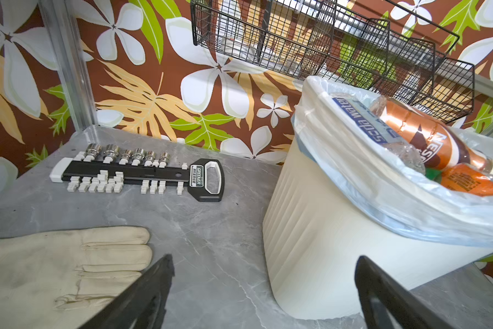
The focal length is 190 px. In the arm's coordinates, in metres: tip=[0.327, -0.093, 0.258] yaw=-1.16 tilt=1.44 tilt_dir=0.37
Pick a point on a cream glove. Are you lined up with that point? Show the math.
Cream glove: at (65, 271)
Spot straight below the gripper: below the image
Gap right in the image ≈ -0.199 m
Gap up in the image ≈ 0.080 m
Image right, in the arm's axes = (cos(yaw), sin(yaw)) = (cos(-1.16), sin(-1.16)) = (0.399, -0.917)
Image up, in the arm's axes = (-sin(yaw), cos(yaw)) = (0.917, 0.399)
Move = gap right × image right + gap up × image up = -0.199 × (0.399, -0.917) + 0.080 × (0.917, 0.399) = (-0.006, 0.214) m
New position = tip + move = (0.327, -0.093) + (-0.006, 0.214) = (0.321, 0.121) m
Length of the move = √((-0.006)² + 0.214²) = 0.214 m
Lined up (within 0.02 m)? 0.214 ≥ 0.02, so no
